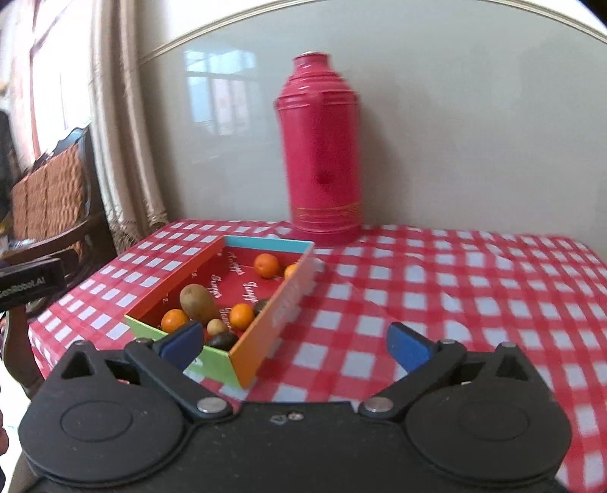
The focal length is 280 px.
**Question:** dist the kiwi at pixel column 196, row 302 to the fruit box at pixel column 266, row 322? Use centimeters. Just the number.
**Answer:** 9.9

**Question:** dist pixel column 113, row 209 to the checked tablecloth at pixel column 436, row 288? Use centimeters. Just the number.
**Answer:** 85.0

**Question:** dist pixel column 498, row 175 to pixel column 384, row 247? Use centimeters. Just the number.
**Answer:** 30.8

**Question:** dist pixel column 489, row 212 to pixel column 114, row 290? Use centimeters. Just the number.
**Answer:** 78.8

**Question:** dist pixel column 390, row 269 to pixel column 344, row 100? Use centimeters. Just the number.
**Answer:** 29.2

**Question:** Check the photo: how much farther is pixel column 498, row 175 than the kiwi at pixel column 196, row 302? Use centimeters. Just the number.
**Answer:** 13.7

